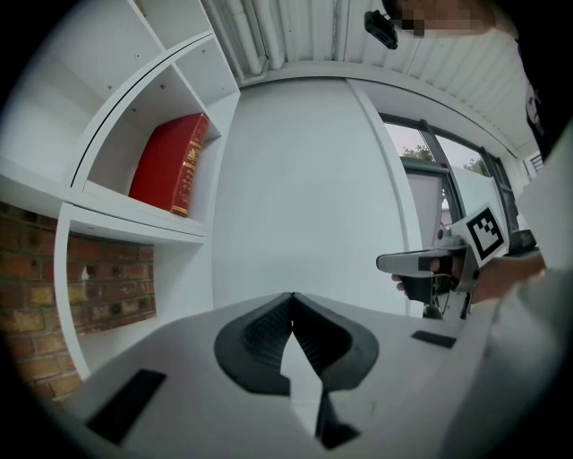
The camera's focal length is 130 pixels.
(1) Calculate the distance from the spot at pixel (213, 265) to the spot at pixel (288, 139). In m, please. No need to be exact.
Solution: Approx. 0.82 meters
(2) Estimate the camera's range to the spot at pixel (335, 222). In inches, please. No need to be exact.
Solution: Approx. 24 inches
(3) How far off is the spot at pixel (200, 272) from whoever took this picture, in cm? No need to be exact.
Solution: Approx. 28 centimeters
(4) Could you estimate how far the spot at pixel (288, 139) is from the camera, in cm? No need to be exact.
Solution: Approx. 71 centimeters
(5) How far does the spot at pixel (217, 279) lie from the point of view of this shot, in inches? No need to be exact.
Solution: Approx. 24 inches
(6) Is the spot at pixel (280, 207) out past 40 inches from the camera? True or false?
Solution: False
